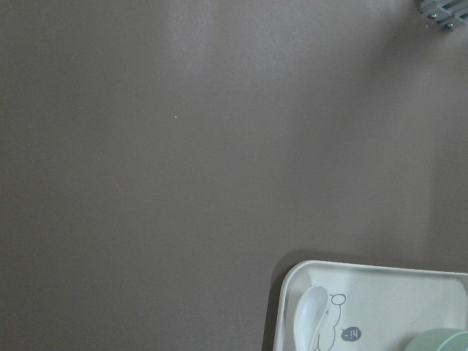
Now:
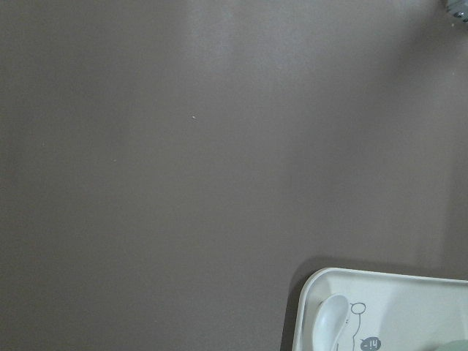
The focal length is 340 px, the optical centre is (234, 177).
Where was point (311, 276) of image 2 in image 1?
[291, 268]
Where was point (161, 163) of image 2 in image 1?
[144, 162]
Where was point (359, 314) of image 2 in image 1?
[339, 305]
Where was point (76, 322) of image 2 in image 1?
[63, 316]
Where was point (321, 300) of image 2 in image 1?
[301, 292]
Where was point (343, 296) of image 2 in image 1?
[322, 287]
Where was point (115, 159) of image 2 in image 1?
[99, 159]
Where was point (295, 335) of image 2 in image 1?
[276, 326]
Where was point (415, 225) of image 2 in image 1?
[393, 219]
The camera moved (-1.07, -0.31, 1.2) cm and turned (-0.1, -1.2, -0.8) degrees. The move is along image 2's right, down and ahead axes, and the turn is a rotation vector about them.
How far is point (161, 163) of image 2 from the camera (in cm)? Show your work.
Match in image 1: (144, 162)
Lens distortion: small
Corrected for the turn = (144, 162) rotated by (0.1, 1.2, 0.8) degrees = (152, 160)
Parallax in x = 152 − 161 = -9 px, too small to triangulate
Depth by eye ≈ 28.5 cm
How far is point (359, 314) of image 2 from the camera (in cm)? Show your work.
Match in image 1: (339, 305)
Lens distortion: small
Corrected for the turn = (339, 305) rotated by (0.1, 1.2, 0.8) degrees = (345, 307)
Parallax in x = 345 − 359 = -14 px
Pixels from centre = 345 − 234 = 111 px
Depth = (focal length × move right − pixels from centre × move ahead) / parallax = (340 × (-1.07) − 111 × 1.2) / (-14) = (-363.8 − 133.2) / (-14) = -497 / (-14) = 35.5 cm
